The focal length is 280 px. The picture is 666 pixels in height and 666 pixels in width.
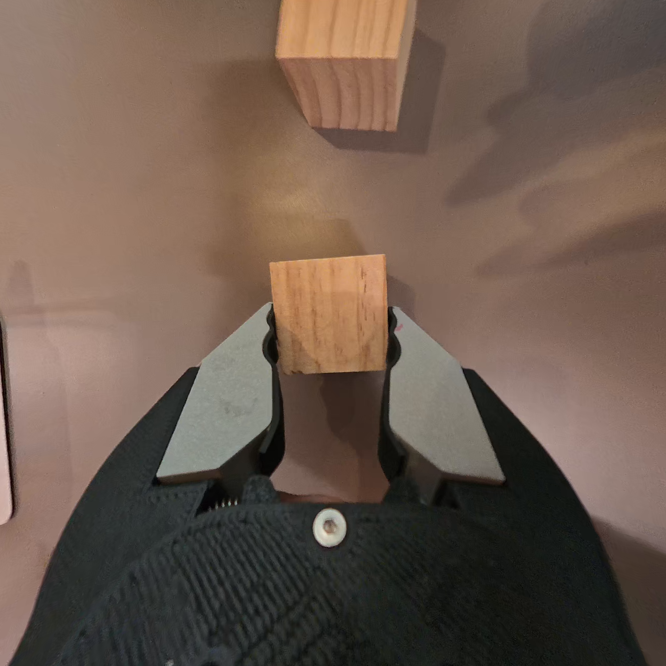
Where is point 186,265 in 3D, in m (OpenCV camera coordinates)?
(-0.102, -0.047, 0.194)

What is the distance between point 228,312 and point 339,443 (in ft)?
0.38

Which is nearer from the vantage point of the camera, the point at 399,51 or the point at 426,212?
the point at 399,51

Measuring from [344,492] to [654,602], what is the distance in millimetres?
185

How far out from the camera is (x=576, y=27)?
13.2 centimetres

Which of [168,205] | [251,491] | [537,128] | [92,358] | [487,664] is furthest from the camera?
[92,358]

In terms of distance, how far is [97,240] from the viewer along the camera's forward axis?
0.21m

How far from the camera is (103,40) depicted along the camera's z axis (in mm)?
184

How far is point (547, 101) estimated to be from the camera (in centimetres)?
13.9

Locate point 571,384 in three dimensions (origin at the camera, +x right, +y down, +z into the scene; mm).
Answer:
(131, 29, 154)

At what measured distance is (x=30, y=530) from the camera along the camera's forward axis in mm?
269

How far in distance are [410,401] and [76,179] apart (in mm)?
275

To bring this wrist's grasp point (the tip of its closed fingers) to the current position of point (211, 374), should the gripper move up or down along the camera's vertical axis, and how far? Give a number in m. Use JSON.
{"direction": "down", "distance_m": 0.028}

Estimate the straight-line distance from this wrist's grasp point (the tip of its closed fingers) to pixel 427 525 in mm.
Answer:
115

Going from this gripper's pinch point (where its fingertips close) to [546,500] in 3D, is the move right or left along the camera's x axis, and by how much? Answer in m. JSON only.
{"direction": "right", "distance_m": 0.044}

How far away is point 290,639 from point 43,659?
0.04 meters

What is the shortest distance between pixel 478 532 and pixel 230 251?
0.19 m

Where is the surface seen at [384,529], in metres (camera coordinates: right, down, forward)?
(0.009, 0.035, 0.050)

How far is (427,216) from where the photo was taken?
158mm

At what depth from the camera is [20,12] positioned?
0.19 meters

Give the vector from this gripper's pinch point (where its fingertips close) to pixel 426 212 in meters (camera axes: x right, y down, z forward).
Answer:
(0.053, -0.053, 0.005)

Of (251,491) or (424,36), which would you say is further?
(424,36)

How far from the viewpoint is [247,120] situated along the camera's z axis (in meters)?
0.17

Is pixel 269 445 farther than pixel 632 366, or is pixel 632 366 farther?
pixel 632 366

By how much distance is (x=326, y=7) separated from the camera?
10.9cm

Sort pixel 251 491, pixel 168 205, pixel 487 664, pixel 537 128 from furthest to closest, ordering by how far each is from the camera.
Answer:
pixel 168 205, pixel 537 128, pixel 251 491, pixel 487 664

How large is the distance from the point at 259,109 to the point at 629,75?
0.614 feet
